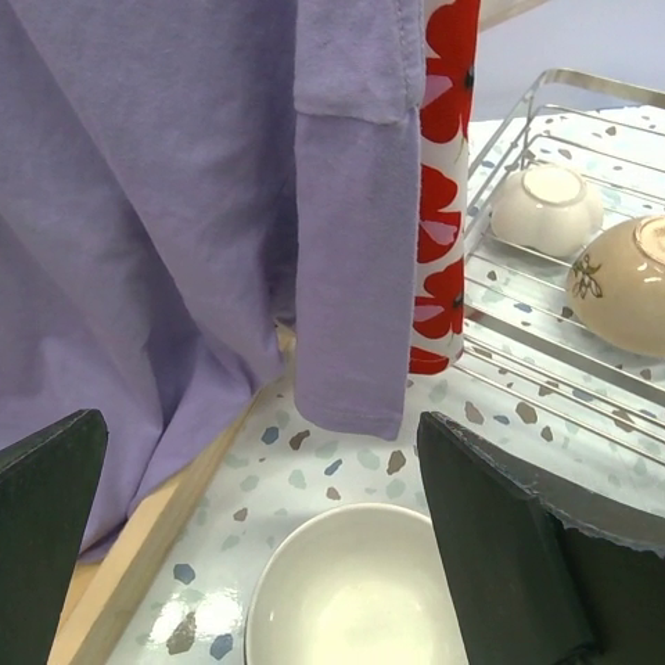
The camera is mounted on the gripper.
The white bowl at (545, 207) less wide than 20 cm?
Yep
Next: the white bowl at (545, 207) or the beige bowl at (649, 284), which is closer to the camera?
The beige bowl
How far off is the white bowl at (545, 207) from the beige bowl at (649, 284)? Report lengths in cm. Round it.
12 cm
